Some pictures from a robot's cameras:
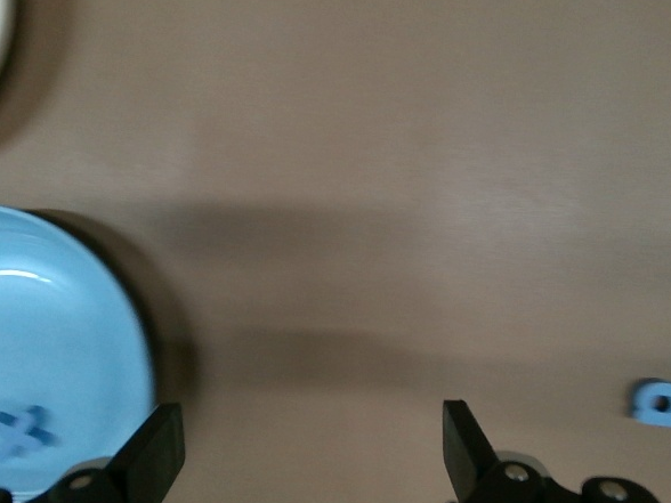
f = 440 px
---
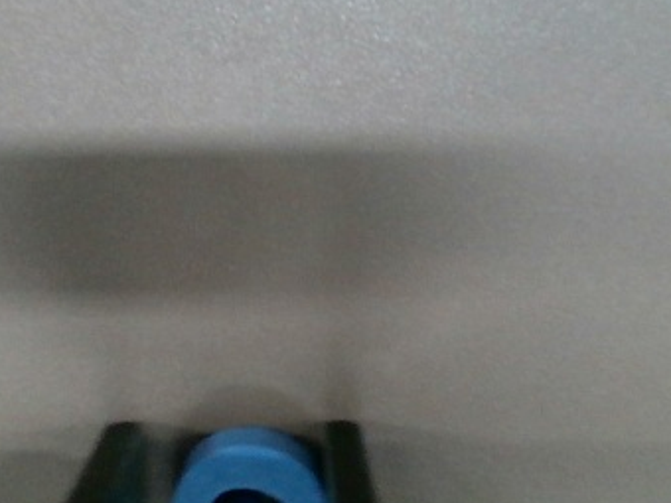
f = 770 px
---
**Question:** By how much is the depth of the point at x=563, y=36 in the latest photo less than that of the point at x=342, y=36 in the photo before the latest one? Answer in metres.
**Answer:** 0.101

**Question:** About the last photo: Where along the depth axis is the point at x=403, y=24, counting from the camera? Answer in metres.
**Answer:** 0.141

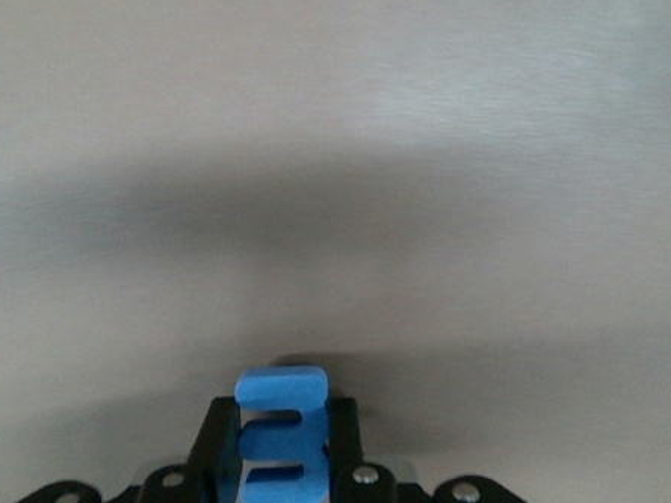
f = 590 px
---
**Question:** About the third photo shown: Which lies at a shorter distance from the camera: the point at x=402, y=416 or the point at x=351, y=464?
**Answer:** point at x=351, y=464

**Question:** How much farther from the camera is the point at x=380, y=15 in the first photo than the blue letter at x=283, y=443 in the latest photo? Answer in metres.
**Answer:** 0.095

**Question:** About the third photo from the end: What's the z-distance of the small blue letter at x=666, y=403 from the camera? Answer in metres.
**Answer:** 0.236

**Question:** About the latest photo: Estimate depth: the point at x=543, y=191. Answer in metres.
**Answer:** 0.151

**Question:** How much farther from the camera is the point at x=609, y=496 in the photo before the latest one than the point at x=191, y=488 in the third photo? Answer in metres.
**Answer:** 0.048

